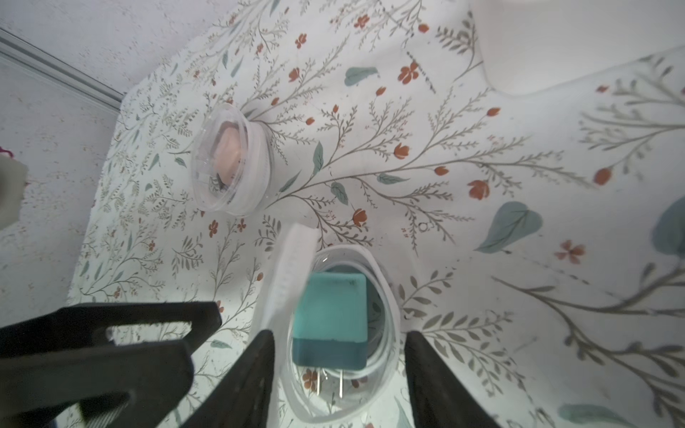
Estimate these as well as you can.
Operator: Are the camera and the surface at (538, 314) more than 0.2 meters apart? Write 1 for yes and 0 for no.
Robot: 0
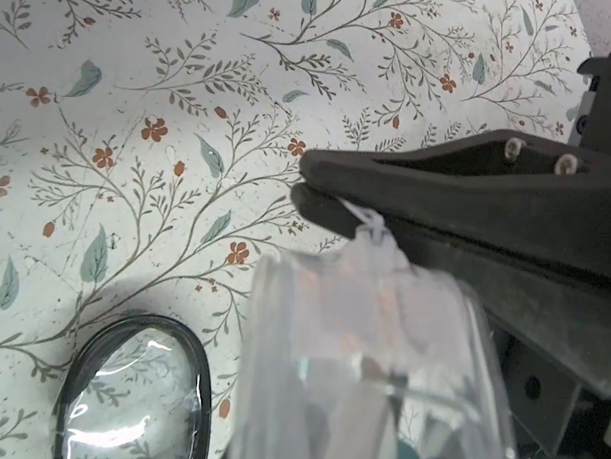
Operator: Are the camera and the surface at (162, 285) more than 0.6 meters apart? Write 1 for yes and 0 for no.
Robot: 0
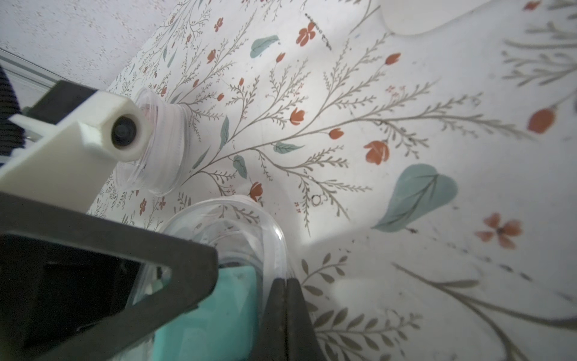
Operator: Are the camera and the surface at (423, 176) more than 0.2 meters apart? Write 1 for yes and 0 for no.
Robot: 0
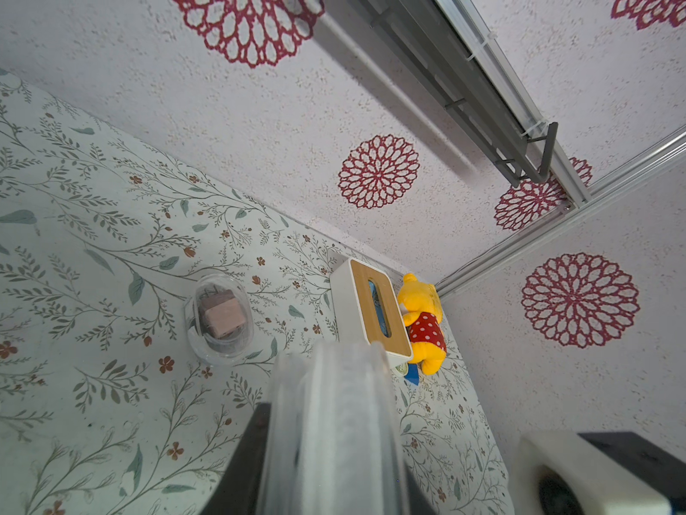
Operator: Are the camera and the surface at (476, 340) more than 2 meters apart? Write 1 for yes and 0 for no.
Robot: 0
